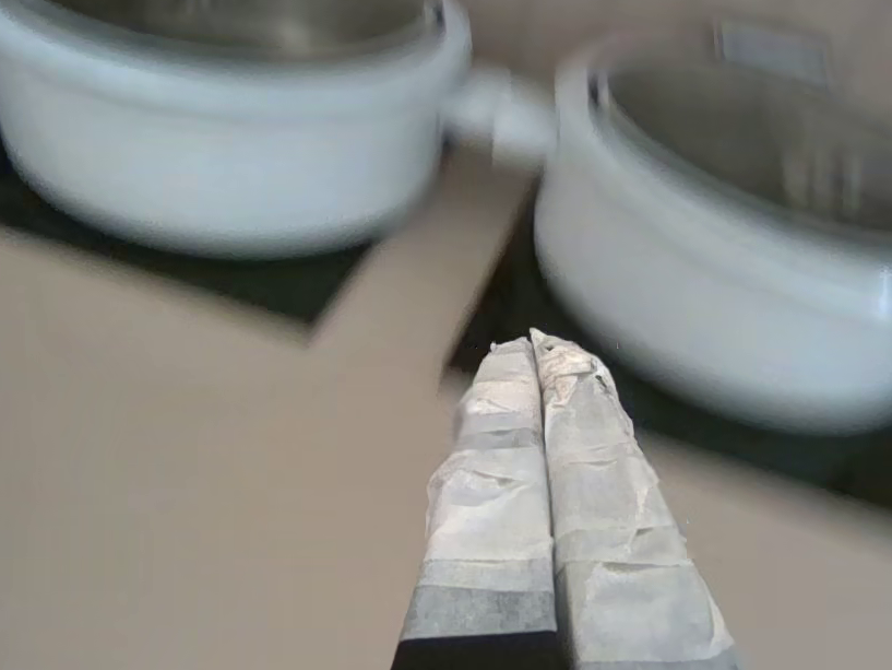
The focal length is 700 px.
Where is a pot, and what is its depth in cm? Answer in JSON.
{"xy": [227, 137], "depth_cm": 39.8}
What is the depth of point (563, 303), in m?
0.48
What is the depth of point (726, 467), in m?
0.40
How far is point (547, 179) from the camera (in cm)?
49.6
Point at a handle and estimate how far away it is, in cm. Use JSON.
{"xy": [499, 112], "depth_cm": 47.9}
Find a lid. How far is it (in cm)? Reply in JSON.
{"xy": [756, 137], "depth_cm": 57.9}
